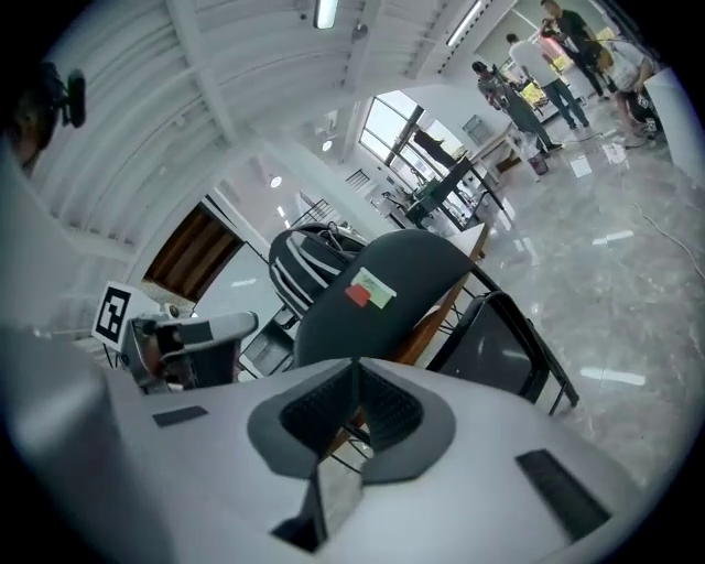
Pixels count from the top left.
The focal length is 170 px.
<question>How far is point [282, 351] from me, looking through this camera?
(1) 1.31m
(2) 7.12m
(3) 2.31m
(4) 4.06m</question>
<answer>(3) 2.31m</answer>
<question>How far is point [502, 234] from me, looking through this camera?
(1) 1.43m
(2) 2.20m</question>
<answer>(1) 1.43m</answer>
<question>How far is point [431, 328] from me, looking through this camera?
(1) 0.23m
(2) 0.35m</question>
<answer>(2) 0.35m</answer>
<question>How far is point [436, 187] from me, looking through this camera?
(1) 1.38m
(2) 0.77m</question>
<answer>(1) 1.38m</answer>
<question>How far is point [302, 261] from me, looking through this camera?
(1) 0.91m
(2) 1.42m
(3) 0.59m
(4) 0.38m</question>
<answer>(4) 0.38m</answer>
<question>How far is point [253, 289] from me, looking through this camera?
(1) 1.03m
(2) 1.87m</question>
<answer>(2) 1.87m</answer>
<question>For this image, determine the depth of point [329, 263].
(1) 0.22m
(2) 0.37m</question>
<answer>(2) 0.37m</answer>
